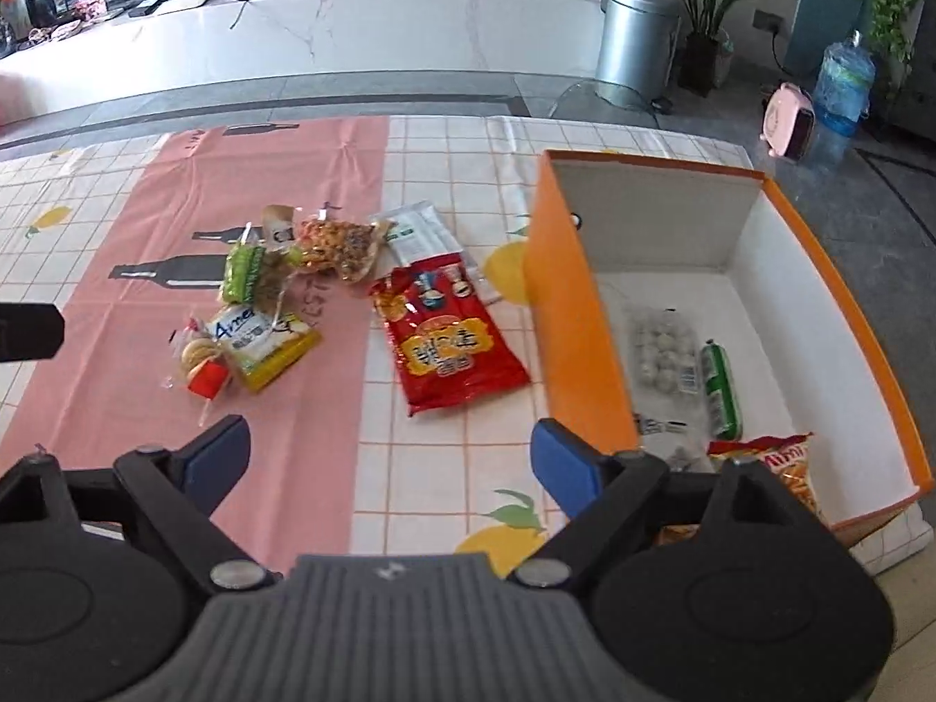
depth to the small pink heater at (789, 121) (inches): 49.3
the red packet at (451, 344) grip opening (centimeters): 7.8
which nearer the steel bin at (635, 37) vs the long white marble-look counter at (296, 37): steel bin
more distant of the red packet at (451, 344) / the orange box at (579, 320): red packet
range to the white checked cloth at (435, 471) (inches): 12.7
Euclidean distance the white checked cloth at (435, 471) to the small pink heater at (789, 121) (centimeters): 172.2
